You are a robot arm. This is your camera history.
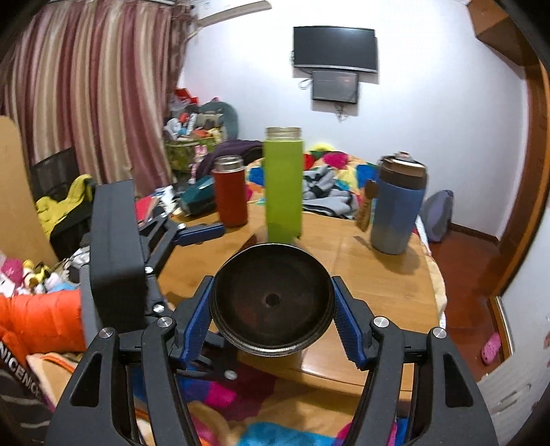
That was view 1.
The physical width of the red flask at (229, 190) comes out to 0.058 m.
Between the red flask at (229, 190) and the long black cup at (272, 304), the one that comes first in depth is the long black cup.
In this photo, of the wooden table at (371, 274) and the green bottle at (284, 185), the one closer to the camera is the wooden table.
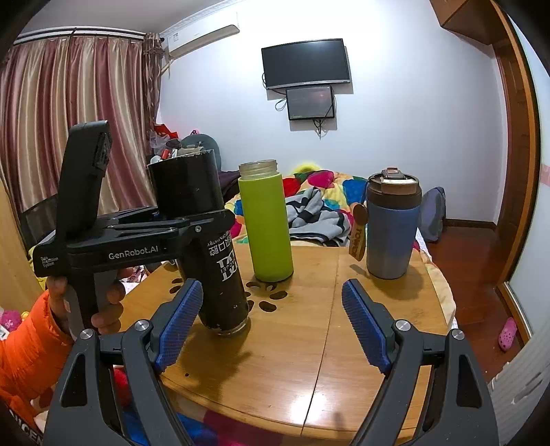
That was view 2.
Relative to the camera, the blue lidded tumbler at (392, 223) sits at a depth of 0.242 m.
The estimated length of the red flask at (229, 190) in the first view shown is 0.134 m.
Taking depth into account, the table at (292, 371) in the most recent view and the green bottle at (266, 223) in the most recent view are 0.191 m apart.
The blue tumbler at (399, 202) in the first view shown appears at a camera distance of 0.263 m.
